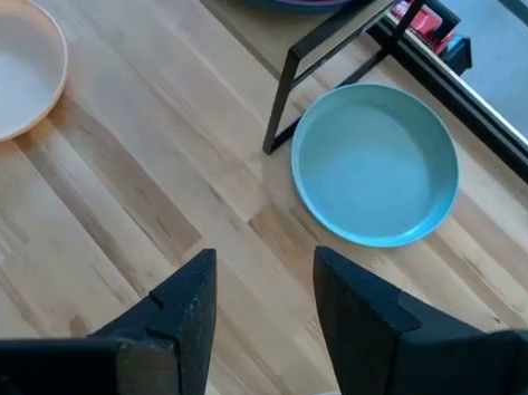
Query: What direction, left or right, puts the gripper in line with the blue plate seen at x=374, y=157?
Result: Right
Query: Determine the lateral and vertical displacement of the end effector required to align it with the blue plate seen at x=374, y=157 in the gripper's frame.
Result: 14.9 cm to the right, 4.3 cm down
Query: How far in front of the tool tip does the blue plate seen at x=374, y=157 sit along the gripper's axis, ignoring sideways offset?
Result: 30.9 cm
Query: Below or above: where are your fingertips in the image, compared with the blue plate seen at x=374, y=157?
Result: Below
